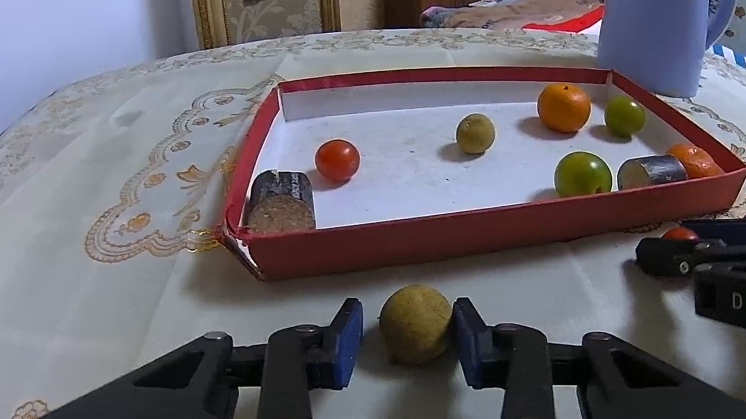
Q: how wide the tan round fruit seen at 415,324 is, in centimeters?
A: 2.5 centimeters
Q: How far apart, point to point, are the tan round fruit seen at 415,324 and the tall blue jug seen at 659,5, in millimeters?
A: 470 millimeters
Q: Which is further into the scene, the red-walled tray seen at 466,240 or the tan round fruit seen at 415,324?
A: the red-walled tray
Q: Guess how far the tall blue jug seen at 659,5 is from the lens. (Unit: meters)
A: 0.380 meters
